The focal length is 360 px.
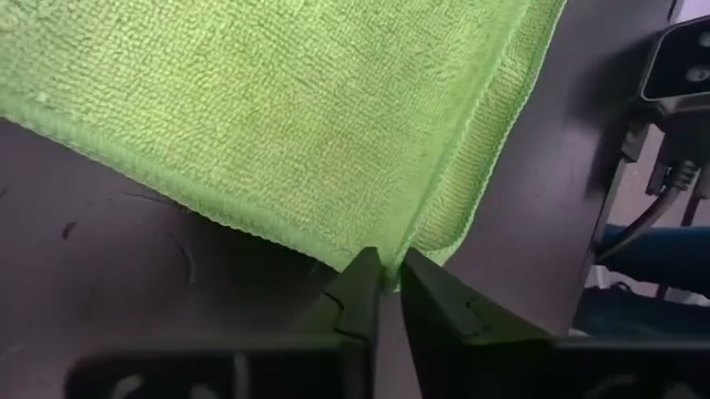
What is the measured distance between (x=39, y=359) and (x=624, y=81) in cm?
25.8

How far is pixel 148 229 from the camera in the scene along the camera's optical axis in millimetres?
107

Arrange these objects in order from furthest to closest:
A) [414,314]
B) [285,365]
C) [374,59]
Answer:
[374,59], [414,314], [285,365]

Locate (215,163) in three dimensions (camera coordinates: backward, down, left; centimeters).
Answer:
(-10.1, -1.1, 4.0)

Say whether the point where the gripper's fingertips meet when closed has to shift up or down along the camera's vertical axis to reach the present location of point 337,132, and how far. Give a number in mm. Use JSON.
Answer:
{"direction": "up", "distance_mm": 42}

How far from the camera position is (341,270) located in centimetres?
11.8

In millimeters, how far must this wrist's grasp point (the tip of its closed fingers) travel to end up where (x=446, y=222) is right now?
38

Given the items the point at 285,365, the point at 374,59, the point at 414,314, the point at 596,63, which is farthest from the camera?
the point at 596,63

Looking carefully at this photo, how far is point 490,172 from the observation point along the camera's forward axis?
0.136 metres

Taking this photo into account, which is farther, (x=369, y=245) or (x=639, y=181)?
(x=639, y=181)

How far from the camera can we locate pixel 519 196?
15.7 cm

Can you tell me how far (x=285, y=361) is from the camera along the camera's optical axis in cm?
3.5

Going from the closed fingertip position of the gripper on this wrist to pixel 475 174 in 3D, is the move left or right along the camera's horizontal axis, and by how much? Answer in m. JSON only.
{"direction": "right", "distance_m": 0.035}

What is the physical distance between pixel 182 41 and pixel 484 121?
10.5cm

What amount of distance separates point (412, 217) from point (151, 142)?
0.082 metres

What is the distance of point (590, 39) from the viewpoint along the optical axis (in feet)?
0.553

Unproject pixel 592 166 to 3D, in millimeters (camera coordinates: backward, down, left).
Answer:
(-172, -18, -114)

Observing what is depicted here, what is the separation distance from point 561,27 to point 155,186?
6.96 inches

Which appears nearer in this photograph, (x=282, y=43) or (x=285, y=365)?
(x=285, y=365)

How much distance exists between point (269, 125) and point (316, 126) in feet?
0.049

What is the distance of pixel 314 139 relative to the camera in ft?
0.370

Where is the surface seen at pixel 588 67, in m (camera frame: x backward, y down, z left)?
(-0.169, -0.065, -0.109)

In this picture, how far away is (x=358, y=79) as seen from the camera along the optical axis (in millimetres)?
117

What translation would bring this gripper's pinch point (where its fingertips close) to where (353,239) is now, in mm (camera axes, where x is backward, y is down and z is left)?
(-10, -7, 12)

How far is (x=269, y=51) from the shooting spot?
0.104 m

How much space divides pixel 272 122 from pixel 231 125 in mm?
12

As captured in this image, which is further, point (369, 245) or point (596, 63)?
point (596, 63)
